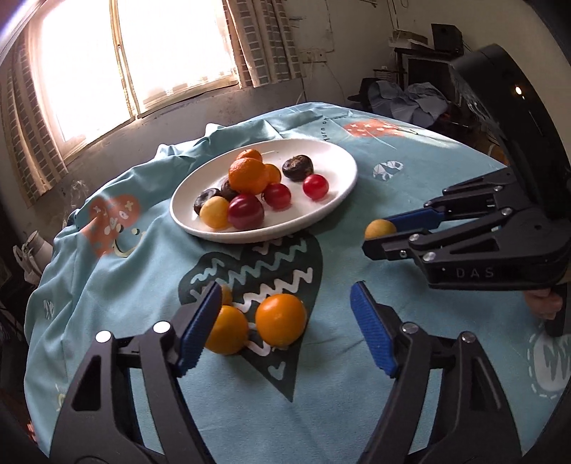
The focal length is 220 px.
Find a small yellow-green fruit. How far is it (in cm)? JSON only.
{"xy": [379, 227], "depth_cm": 16.1}
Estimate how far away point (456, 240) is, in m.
0.09
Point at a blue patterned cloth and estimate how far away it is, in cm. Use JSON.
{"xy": [124, 268], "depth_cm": 21.3}
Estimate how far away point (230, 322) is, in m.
0.14
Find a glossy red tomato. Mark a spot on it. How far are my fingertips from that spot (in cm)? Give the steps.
Where the fingertips would meet: at (285, 283), depth ≈ 13.1 cm
Glossy red tomato: at (244, 210), depth ≈ 21.8 cm
Ahead = object depth - fingertip depth = 21.8 - 13.1 = 8.7 cm
Right of the fingertips ≈ -4.0 cm
Down from the fingertips ≈ -5.1 cm
Straight-line distance = √(ahead² + right² + down²) = √(8.7² + (-4.0)² + (-5.1)²) = 10.8 cm
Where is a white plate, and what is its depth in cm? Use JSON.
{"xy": [334, 163], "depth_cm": 30.8}
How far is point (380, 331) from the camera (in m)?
0.07
